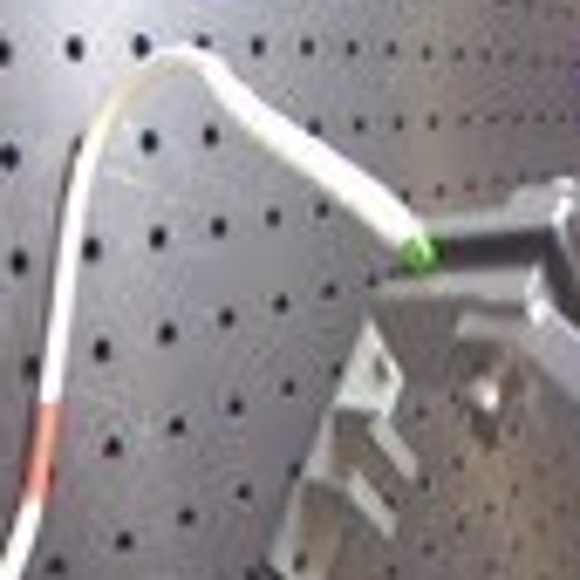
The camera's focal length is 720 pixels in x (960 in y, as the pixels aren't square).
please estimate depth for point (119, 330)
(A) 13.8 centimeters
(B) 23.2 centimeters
(B) 23.2 centimeters
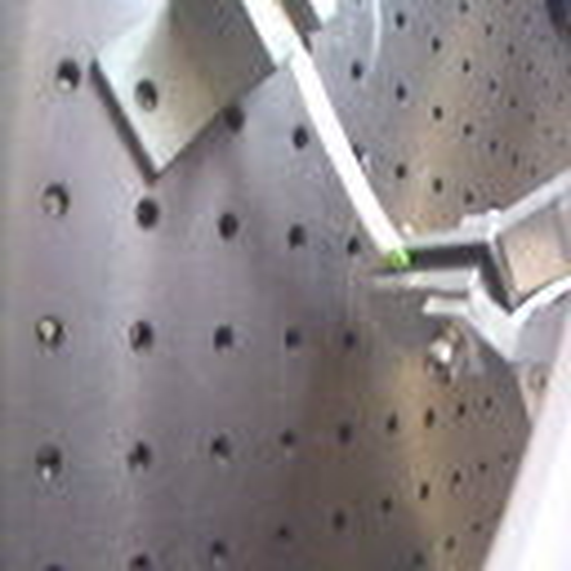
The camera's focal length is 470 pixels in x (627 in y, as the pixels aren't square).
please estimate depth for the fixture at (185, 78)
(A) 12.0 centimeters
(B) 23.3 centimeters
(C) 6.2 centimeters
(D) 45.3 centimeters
(A) 12.0 centimeters
